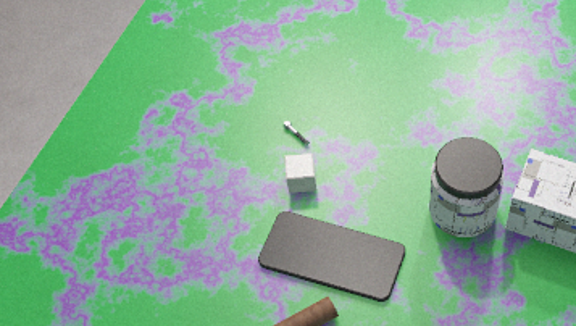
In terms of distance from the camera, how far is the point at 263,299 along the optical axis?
0.912 meters

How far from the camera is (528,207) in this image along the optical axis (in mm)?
867

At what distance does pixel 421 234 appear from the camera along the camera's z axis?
934 millimetres

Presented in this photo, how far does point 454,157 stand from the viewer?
87.2 centimetres

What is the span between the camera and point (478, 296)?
2.893 feet

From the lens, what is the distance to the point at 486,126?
3.308ft

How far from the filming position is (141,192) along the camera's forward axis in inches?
39.73
